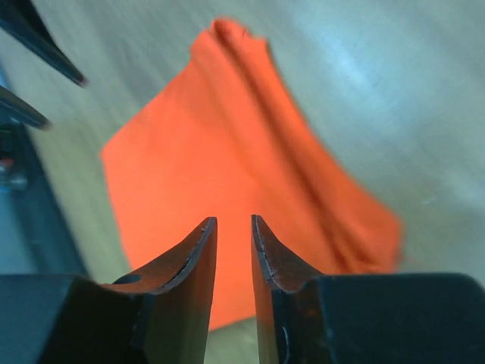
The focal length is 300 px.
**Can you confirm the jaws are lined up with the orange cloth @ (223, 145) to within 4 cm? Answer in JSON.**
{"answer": false}

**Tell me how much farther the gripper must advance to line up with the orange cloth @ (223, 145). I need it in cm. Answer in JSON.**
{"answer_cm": 11.2}

